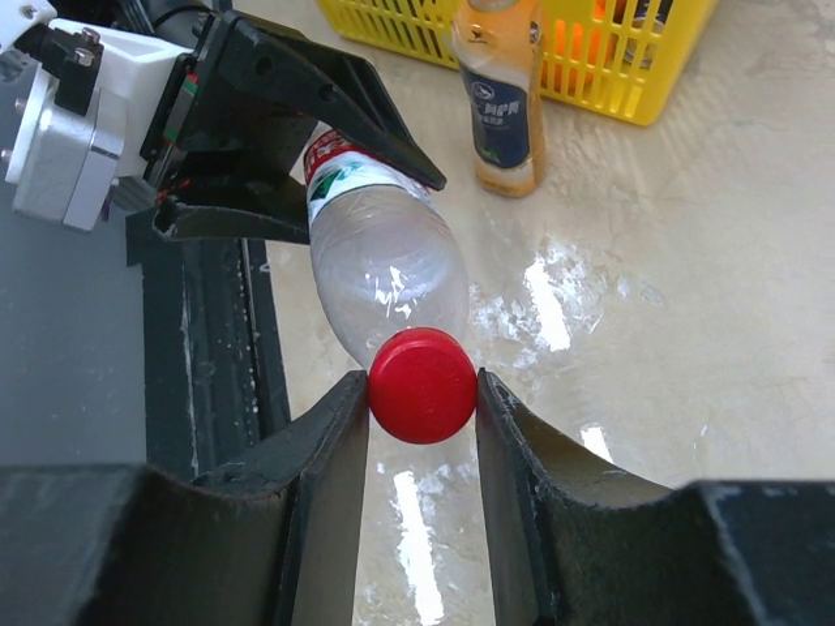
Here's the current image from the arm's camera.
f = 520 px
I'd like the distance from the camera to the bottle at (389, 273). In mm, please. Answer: About 188 mm
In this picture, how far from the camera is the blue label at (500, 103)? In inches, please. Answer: About 14.6 in
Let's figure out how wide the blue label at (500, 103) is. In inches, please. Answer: About 1.7 in
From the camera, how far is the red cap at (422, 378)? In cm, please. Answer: About 13.9 cm
